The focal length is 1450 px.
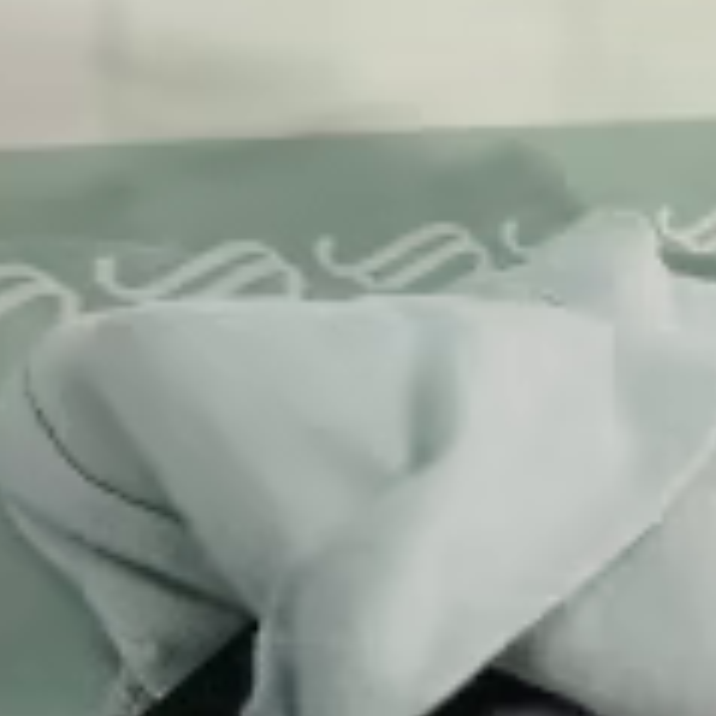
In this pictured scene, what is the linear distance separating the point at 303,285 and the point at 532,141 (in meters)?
0.048

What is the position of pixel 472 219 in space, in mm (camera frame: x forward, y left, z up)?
(226, -18, 21)

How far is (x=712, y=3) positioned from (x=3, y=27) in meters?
0.127

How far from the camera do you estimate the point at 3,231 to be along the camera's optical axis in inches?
7.15

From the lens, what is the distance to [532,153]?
23.1 cm

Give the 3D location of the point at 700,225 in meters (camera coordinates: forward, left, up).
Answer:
(0.256, -0.060, 0.023)

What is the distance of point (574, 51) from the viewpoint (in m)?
0.233

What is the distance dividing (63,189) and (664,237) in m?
0.112

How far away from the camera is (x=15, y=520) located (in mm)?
186

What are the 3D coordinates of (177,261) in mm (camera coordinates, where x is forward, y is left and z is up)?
(197, 24, 13)

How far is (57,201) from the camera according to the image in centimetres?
18.5

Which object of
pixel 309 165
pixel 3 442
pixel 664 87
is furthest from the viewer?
pixel 664 87

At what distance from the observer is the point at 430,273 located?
222 mm

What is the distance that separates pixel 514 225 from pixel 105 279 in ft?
0.235

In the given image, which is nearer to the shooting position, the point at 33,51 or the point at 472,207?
the point at 33,51

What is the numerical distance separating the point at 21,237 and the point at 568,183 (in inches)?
3.71

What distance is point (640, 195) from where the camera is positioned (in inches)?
9.71

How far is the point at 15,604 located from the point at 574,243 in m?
0.106

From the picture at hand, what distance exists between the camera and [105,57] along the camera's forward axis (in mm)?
187

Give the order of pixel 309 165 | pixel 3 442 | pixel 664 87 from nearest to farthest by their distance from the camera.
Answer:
1. pixel 3 442
2. pixel 309 165
3. pixel 664 87

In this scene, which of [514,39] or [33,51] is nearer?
[33,51]

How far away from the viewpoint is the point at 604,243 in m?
0.237
